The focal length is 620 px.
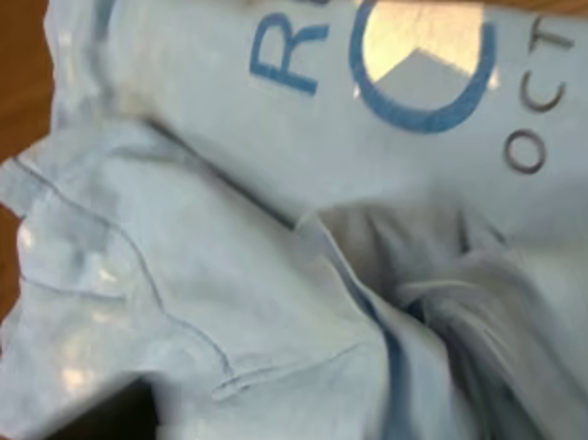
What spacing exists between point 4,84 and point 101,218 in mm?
173

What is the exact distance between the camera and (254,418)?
268mm

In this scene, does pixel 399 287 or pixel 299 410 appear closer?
pixel 399 287

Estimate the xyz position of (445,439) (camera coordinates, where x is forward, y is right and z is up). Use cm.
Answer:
(21.2, 5.3, -7.6)

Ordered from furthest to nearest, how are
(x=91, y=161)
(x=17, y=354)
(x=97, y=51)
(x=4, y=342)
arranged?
1. (x=4, y=342)
2. (x=17, y=354)
3. (x=97, y=51)
4. (x=91, y=161)

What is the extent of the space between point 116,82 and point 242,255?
120 millimetres

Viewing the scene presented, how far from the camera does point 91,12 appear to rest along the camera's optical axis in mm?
308

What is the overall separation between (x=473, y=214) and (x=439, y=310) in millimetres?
36

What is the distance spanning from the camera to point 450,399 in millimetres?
208

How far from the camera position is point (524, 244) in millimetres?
192

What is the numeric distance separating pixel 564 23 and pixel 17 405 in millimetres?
322

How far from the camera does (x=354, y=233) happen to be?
0.233 metres

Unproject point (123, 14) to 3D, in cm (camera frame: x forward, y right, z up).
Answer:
(29.3, -7.7, 9.6)

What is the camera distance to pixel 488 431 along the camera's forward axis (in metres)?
0.200

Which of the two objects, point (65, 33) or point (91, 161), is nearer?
point (91, 161)

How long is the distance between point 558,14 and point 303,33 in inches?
3.78

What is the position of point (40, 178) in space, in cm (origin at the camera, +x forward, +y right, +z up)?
(28.4, -10.8, 1.9)

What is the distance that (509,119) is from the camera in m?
0.194

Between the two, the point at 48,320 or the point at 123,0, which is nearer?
the point at 123,0

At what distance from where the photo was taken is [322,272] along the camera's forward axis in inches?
9.14

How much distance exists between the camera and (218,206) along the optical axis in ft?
0.827

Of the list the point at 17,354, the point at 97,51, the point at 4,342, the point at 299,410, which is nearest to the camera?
the point at 299,410
